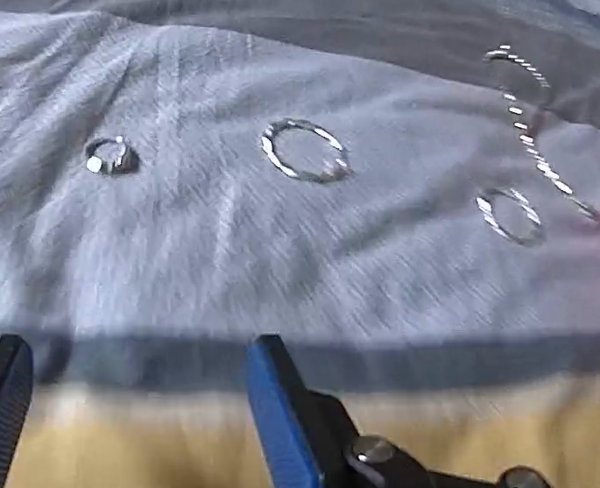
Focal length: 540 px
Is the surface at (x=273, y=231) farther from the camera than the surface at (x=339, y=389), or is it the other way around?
the surface at (x=273, y=231)
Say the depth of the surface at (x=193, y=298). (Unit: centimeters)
18.7cm
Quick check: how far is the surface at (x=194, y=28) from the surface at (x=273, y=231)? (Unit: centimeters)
14.0cm
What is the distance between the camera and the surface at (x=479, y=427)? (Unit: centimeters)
19.6cm
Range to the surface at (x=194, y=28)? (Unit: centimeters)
28.0cm
